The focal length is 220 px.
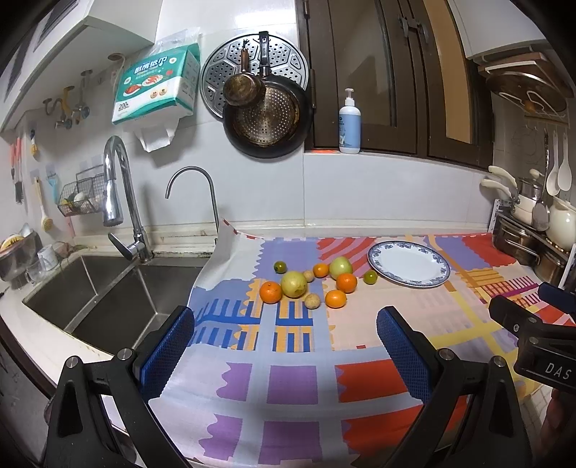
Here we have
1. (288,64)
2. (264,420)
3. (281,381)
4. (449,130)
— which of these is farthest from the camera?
(449,130)

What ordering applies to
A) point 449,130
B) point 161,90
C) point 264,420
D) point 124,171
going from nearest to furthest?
point 264,420 < point 161,90 < point 124,171 < point 449,130

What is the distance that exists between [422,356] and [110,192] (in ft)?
1.616

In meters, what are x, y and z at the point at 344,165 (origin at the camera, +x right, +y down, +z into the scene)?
(0.157, -0.213, 0.549)

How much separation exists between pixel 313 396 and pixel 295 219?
478 millimetres

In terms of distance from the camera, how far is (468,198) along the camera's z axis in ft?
1.809

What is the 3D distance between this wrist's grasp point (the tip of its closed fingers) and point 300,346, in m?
0.206

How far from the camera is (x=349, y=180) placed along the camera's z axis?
567mm

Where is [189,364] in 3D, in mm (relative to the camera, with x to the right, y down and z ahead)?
(-138, 172, 262)

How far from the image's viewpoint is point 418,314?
333mm

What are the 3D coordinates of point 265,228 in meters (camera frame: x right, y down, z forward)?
(-0.057, -0.047, 0.626)

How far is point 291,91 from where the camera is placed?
433mm

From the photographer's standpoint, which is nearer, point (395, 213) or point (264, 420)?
point (264, 420)

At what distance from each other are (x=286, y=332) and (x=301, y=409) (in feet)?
0.442

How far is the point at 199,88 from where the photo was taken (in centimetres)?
46.5

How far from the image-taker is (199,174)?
578 millimetres

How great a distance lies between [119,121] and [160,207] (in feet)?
1.023

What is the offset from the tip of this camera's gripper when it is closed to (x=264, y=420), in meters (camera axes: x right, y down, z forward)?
(-0.024, 0.166, 0.063)

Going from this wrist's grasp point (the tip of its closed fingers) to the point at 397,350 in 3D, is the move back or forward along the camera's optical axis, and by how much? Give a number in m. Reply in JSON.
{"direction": "back", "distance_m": 0.049}

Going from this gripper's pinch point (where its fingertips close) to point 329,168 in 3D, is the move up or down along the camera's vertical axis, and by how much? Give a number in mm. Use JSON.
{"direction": "up", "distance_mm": 238}

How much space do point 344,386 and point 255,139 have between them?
0.530 metres

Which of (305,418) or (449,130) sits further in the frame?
(449,130)

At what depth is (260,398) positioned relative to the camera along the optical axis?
22.2 centimetres

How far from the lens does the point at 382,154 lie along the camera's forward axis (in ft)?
1.821

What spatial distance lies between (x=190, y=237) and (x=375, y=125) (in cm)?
65.9

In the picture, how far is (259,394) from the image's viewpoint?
0.228 metres

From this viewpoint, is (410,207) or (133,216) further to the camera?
(410,207)
